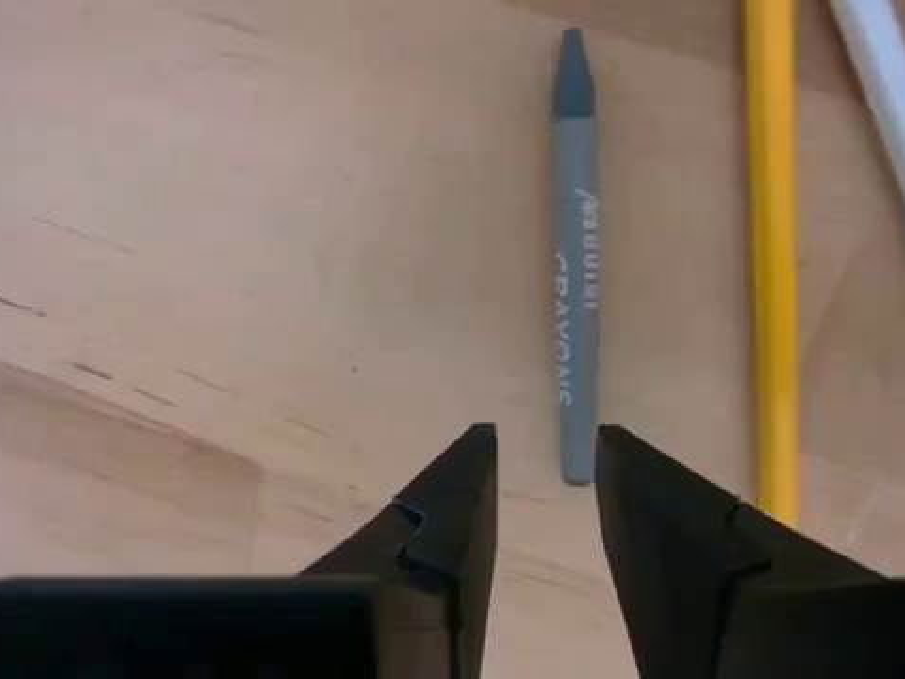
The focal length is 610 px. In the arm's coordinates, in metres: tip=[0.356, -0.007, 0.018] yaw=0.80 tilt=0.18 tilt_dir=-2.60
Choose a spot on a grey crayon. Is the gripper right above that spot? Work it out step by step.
Grey crayon: at (577, 236)
Where the gripper would land: (561, 405)
Gap right in the picture ≈ 0.002 m
Gap up in the picture ≈ 0.034 m
Picture right, in the arm's axes = (cos(yaw), sin(yaw)) = (cos(0.80), sin(0.80)) = (0.697, 0.717)
Picture up, in the arm's axes = (-sin(yaw), cos(yaw)) = (-0.717, 0.697)
Move = gap right · picture right + gap up · picture up = 0.002 · (0.697, 0.717) + 0.034 · (-0.717, 0.697) = (-0.023, 0.025) m
Target = tip + move = (0.356, -0.007) + (-0.023, 0.025) = (0.333, 0.018) m
Distance to move = √((-0.023)² + 0.025²) = 0.034 m
Lined up (within 0.02 m)? 0.034 ≥ 0.02, so no
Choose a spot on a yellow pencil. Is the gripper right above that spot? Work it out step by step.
Yellow pencil: at (770, 34)
Where the gripper would land: (561, 405)
Gap right in the picture ≈ 0.032 m
Gap up in the picture ≈ 0.069 m
Picture right, in the arm's axes = (cos(yaw), sin(yaw)) = (cos(0.80), sin(0.80)) = (0.697, 0.717)
Picture up, in the arm's axes = (-sin(yaw), cos(yaw)) = (-0.717, 0.697)
Move = gap right · picture right + gap up · picture up = 0.032 · (0.697, 0.717) + 0.069 · (-0.717, 0.697) = (-0.027, 0.071) m
Target = tip + move = (0.356, -0.007) + (-0.027, 0.071) = (0.329, 0.064) m
Distance to move = √((-0.027)² + 0.071²) = 0.076 m
Lined up (within 0.02 m)? 0.076 ≥ 0.02, so no
